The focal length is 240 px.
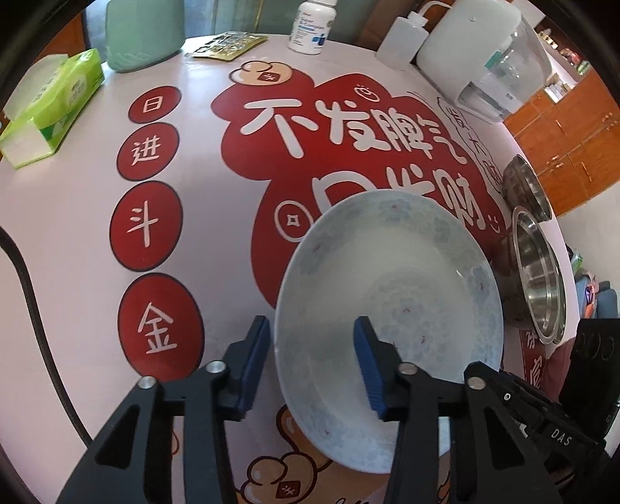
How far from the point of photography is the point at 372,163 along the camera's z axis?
0.627 ft

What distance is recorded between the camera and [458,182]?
228 millimetres

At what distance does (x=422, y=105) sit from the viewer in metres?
0.273

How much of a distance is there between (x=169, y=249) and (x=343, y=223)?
0.342 ft

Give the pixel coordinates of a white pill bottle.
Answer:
[314,23]

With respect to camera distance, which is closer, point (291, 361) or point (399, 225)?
point (291, 361)

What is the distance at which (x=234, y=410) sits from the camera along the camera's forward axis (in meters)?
0.061

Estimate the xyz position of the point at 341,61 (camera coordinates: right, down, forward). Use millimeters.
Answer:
(48, -298, 255)

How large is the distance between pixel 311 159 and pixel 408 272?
0.112 metres

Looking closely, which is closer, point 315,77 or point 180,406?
point 180,406

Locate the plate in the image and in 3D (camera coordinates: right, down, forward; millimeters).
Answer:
[391, 321], at (54, 38, 144)

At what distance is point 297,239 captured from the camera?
0.150 meters

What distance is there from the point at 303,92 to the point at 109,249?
0.744ft

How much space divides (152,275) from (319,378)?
112 mm

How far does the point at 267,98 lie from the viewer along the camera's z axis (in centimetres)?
18.6

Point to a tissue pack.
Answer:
[54,104]

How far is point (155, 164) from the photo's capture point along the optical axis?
5.42 inches

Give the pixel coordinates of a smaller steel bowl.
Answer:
[524, 186]

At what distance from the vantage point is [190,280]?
0.124 meters

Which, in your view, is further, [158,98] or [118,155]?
[158,98]

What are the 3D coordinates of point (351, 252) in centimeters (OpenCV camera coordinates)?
(2.6, -0.6, 14.1)
